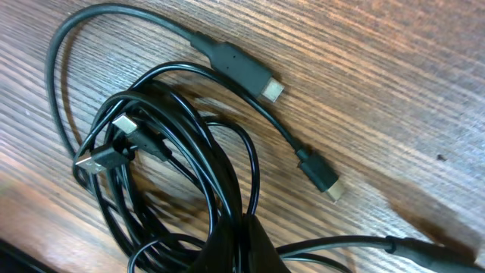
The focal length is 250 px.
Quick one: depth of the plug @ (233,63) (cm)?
9.7 cm.
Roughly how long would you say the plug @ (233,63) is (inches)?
1.7 in.
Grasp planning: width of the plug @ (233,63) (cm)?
1.1 cm.
